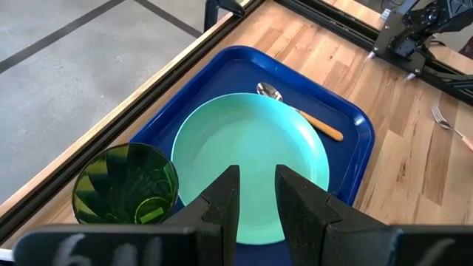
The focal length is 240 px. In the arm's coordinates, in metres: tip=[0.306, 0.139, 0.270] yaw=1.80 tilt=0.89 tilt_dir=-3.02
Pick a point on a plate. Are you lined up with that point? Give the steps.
Plate: pixel (244, 130)
Where the gripper would land if lowered straight down: (220, 245)
Error right in the picture ~ 0.034 m
Error up in the picture ~ 0.191 m
Picture right, in the arm's axes = (cos(yaw), sin(yaw)) = (cos(1.80), sin(1.80)) = (-0.227, 0.974)
Picture up, in the arm's axes = (-sin(yaw), cos(yaw)) = (-0.974, -0.227)
Move = error right * picture right + error up * picture up = 0.034 * (-0.227, 0.974) + 0.191 * (-0.974, -0.227) = (-0.194, -0.010) m
Target = tip + move = (0.306, 0.139) + (-0.194, -0.010) = (0.112, 0.129) m
Distance to move = sqrt((-0.194)**2 + (-0.010)**2) = 0.194 m
Lined up (within 0.02 m)? 0.194 >= 0.02, so no
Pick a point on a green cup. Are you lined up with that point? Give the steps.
Green cup: pixel (127, 183)
Where the gripper would land if lowered straight down: (220, 245)
Error right in the picture ~ -0.119 m
Error up in the picture ~ 0.055 m
Picture right, in the arm's axes = (cos(yaw), sin(yaw)) = (cos(1.80), sin(1.80)) = (-0.227, 0.974)
Picture up, in the arm's axes = (-sin(yaw), cos(yaw)) = (-0.974, -0.227)
Move = error right * picture right + error up * picture up = -0.119 * (-0.227, 0.974) + 0.055 * (-0.974, -0.227) = (-0.027, -0.128) m
Target = tip + move = (0.306, 0.139) + (-0.027, -0.128) = (0.279, 0.011) m
Distance to move = sqrt((-0.027)**2 + (-0.128)**2) = 0.131 m
Lined up (within 0.02 m)? 0.131 >= 0.02, so no
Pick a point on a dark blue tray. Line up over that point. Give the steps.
Dark blue tray: pixel (240, 67)
Where the gripper would land if lowered straight down: (220, 245)
Error right in the picture ~ 0.029 m
Error up in the picture ~ 0.353 m
Picture right, in the arm's axes = (cos(yaw), sin(yaw)) = (cos(1.80), sin(1.80)) = (-0.227, 0.974)
Picture up, in the arm's axes = (-sin(yaw), cos(yaw)) = (-0.974, -0.227)
Move = error right * picture right + error up * picture up = 0.029 * (-0.227, 0.974) + 0.353 * (-0.974, -0.227) = (-0.350, -0.052) m
Target = tip + move = (0.306, 0.139) + (-0.350, -0.052) = (-0.044, 0.087) m
Distance to move = sqrt((-0.350)**2 + (-0.052)**2) = 0.354 m
Lined up before moving (within 0.02 m)? 0.354 >= 0.02, so no
